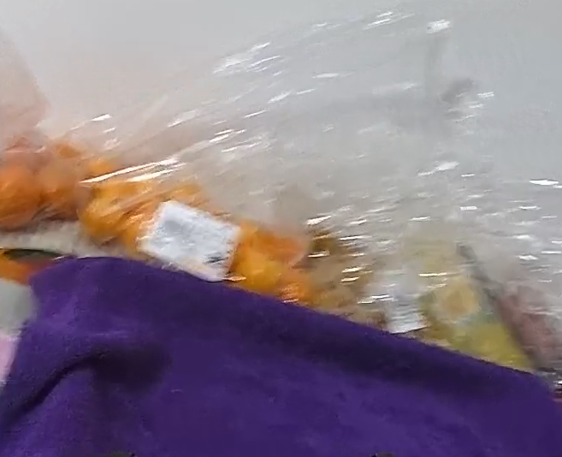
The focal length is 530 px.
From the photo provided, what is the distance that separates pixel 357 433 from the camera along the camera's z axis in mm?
271

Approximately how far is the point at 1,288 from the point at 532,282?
377mm

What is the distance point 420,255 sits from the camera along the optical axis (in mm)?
386

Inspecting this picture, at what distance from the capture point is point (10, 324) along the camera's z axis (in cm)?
23.6

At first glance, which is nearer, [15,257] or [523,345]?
[15,257]

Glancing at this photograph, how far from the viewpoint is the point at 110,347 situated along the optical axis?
0.662 ft

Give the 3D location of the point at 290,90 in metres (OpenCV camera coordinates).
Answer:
(0.007, -0.093, 0.347)

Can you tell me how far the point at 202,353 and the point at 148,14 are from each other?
247 millimetres

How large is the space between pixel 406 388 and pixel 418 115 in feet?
0.70

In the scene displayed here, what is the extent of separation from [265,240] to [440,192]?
0.477ft

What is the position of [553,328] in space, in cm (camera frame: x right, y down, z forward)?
(22.7, 7.3, 39.1)

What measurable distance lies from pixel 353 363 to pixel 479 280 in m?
0.15

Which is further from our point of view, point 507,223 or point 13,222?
point 507,223

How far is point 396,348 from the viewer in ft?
1.03

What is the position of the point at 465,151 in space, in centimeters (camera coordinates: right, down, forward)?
(15.2, -6.8, 41.8)

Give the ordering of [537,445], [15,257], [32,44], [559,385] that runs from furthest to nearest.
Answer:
[559,385] → [32,44] → [537,445] → [15,257]

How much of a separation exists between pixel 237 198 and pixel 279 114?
0.213 ft

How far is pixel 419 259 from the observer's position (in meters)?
0.39

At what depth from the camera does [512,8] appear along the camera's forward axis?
40.1cm

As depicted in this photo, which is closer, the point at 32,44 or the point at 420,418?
the point at 420,418

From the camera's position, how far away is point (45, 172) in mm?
338

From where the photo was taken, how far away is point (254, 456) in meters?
0.23

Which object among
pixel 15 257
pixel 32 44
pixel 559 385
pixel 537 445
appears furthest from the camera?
pixel 559 385
